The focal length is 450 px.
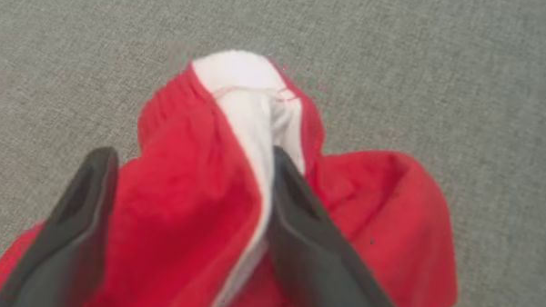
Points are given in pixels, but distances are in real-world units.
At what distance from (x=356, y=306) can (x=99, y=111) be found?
0.492 ft

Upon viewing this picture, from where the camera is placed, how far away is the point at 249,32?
0.21m

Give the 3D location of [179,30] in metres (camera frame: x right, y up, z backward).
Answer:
(-0.044, 0.059, -0.208)

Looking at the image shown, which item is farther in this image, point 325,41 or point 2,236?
point 325,41

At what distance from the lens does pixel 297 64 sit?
206mm

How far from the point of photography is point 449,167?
0.650ft

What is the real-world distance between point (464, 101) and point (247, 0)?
4.30 inches

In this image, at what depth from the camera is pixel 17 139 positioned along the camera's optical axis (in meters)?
0.18

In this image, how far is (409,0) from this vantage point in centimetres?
23.1

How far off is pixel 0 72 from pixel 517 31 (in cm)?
24.9

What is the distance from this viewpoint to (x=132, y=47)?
0.658 feet

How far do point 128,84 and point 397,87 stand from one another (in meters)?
0.12

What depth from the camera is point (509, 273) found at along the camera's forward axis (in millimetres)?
186

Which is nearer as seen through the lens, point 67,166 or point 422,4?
point 67,166

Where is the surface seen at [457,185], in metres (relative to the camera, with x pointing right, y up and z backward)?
(0.073, -0.013, -0.196)

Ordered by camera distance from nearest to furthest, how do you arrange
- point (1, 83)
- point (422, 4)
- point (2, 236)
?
point (2, 236) < point (1, 83) < point (422, 4)

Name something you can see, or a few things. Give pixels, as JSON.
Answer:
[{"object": "garment", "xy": [187, 270]}]

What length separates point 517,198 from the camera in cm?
19.9
